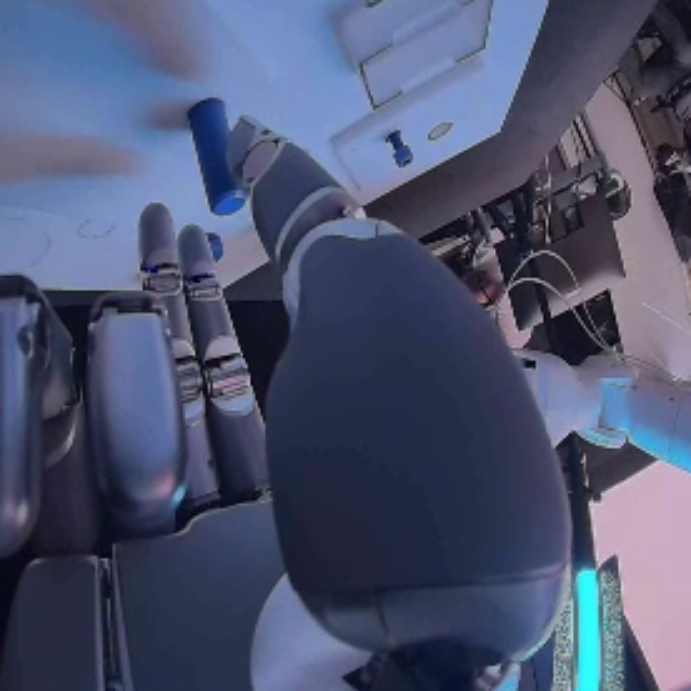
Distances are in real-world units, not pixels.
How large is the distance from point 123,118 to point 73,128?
0.073 feet

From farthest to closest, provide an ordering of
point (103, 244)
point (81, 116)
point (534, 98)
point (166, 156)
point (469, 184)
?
1. point (469, 184)
2. point (534, 98)
3. point (103, 244)
4. point (166, 156)
5. point (81, 116)

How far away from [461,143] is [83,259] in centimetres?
34.8

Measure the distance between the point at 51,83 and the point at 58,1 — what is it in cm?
3.0

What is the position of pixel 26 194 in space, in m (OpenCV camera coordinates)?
(-0.151, -0.056, 0.106)

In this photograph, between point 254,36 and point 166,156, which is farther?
point 166,156

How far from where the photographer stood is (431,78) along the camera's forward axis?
18.4 centimetres

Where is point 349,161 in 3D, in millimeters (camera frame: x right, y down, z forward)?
(5, -108, 234)

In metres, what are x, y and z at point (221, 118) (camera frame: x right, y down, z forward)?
(-0.049, -0.075, 0.119)

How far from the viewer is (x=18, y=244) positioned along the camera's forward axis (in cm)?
13.2

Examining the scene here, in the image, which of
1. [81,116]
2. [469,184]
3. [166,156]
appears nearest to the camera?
[81,116]

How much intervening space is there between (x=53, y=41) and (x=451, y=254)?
1.924m

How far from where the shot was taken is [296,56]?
0.127m

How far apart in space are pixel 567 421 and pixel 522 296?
1.153 m

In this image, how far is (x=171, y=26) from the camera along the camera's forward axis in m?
0.084

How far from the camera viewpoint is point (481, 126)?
29.1 cm

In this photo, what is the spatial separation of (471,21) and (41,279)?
0.968 ft

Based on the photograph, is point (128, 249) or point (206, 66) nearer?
point (206, 66)

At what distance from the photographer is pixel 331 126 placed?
0.194 meters

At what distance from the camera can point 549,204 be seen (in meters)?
1.370

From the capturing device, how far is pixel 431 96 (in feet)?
0.634

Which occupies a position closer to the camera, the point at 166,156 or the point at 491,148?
the point at 166,156

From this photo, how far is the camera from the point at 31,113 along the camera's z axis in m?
0.076
